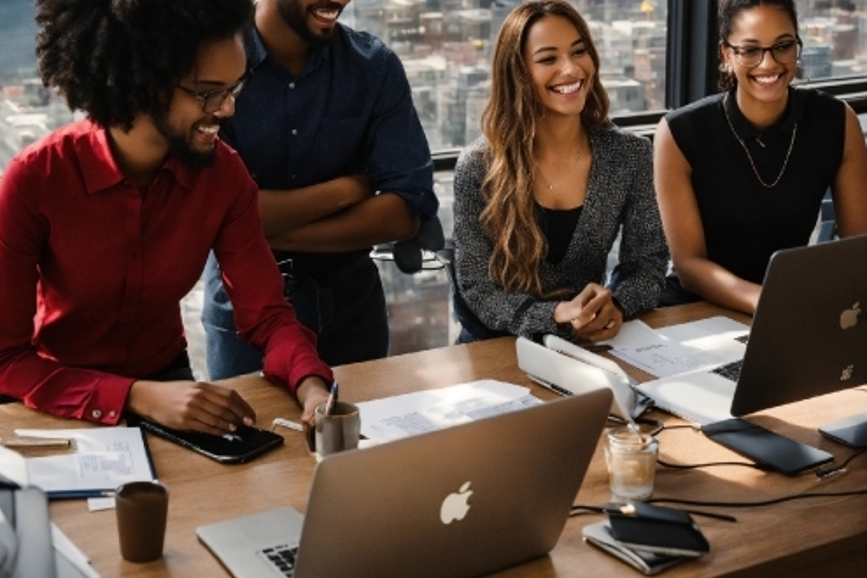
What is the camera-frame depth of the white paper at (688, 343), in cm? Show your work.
Edge pixels: (611, 352), (746, 345)
Physical span across the line of sight ~ 25.9 cm
Span in pixels = sqrt((746 - 611)**2 + (352 - 345)**2) = 135 px
Focal length ~ 1350 px
Distance = focal length * physical span / span in pixels = 1350 * 25.9 / 135 = 259.0 cm
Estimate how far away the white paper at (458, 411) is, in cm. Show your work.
Edge pixels: (361, 424), (530, 391)
Physical span across the line of sight ~ 28.7 cm
Span in pixels = sqrt((530 - 361)**2 + (424 - 391)**2) = 172 px
Distance = focal length * physical span / span in pixels = 1350 * 28.7 / 172 = 225.3 cm
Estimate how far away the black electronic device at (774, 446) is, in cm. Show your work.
Edge pixels: (707, 424), (816, 467)
Physical span across the line of sight ~ 18.4 cm
Span in pixels = sqrt((816 - 707)**2 + (467 - 424)**2) = 117 px
Distance = focal length * physical span / span in pixels = 1350 * 18.4 / 117 = 212.3 cm
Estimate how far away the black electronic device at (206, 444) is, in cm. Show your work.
Edge pixels: (130, 424), (280, 435)
Physical span across the line of sight ~ 23.1 cm
Span in pixels = sqrt((280 - 130)**2 + (435 - 424)**2) = 150 px
Distance = focal length * physical span / span in pixels = 1350 * 23.1 / 150 = 207.9 cm
